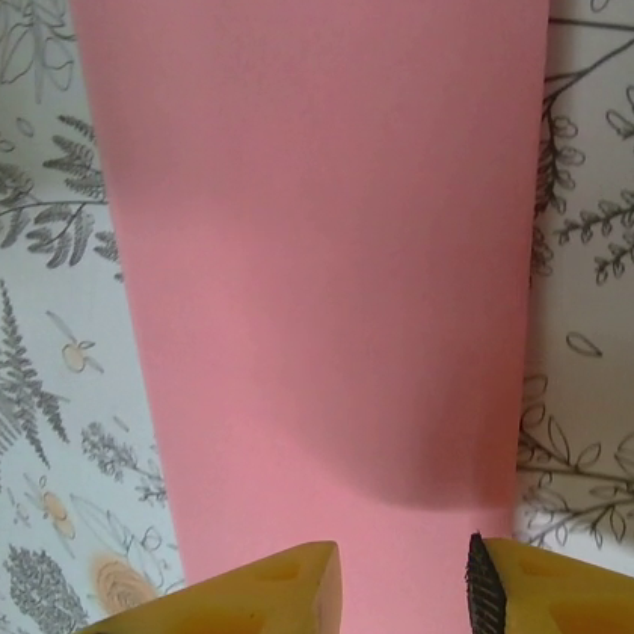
Is the pink paper at pixel 317,141 left or right of the gripper, and by how much? Measure in cm. Reply in plain English.
Answer:
I'd say 1.5 cm left.
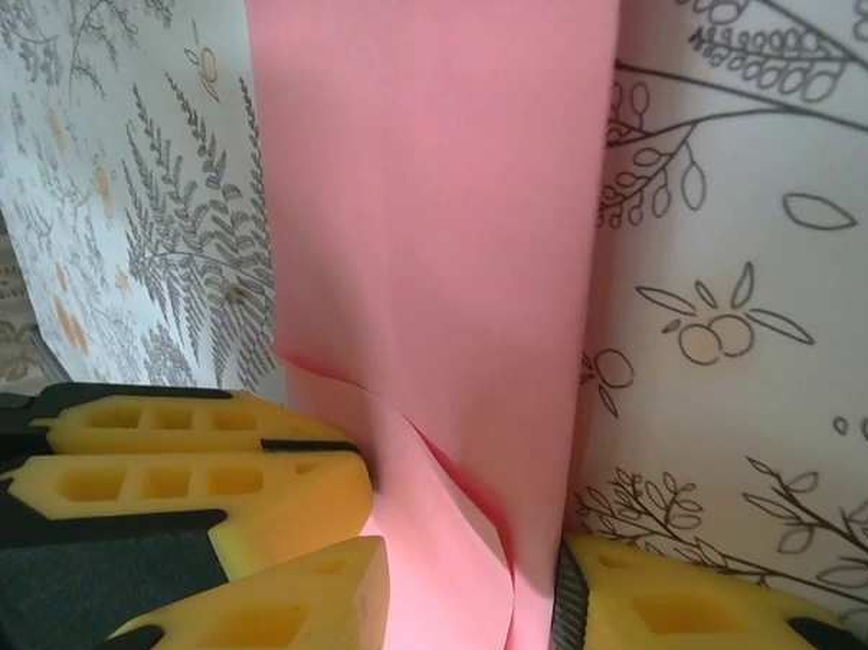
Is the pink-red paper at pixel 434,128 left or right of the gripper, and by how much? Measure in cm. Reply in plain English.
Answer:
I'd say 0.6 cm left.
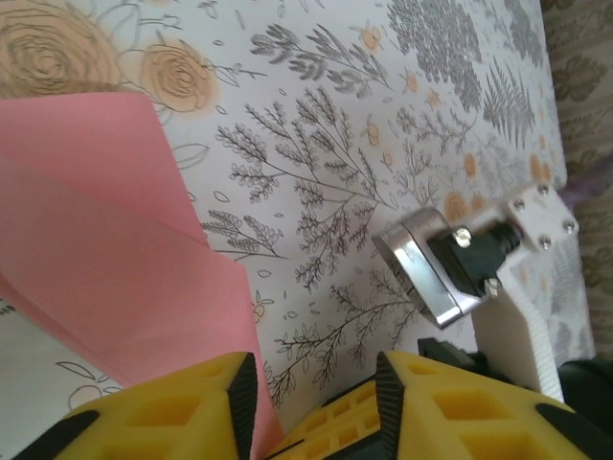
Is the pink paper at pixel 105,265 left or right of the gripper, and by how much? Measure in cm. Reply in plain English.
Answer:
I'd say 6.7 cm left.
